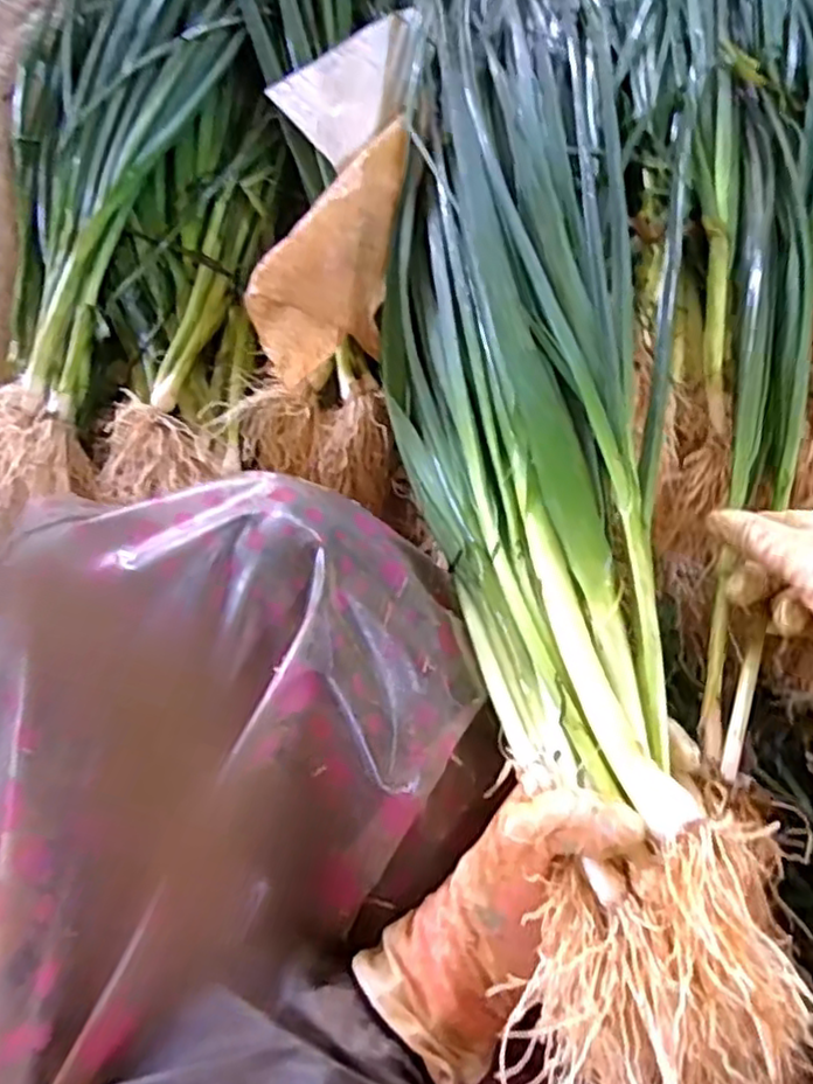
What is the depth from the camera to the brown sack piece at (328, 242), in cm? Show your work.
Edge pixels: (398, 118), (290, 389)
Real size parallel to the image plane ≈ 20.0 cm
Size in pixels = √((398 - 290)² + (389 - 118)²) = 292 px
Focal length ≈ 770 px
Depth = focal length × real size / size in pixels = 770 × 20.0 / 292 = 52.7 cm
